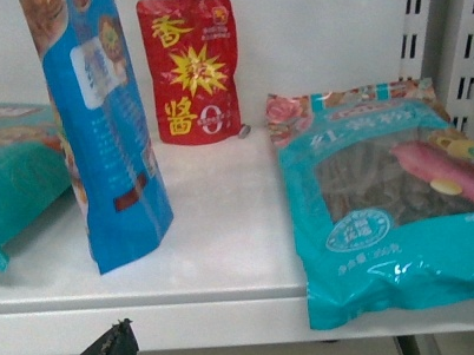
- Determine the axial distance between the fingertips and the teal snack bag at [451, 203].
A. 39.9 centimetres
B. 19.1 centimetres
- B
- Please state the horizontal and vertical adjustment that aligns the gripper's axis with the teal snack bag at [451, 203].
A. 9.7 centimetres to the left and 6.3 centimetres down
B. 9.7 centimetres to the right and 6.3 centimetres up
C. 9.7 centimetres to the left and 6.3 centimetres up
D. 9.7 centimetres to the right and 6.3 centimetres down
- D
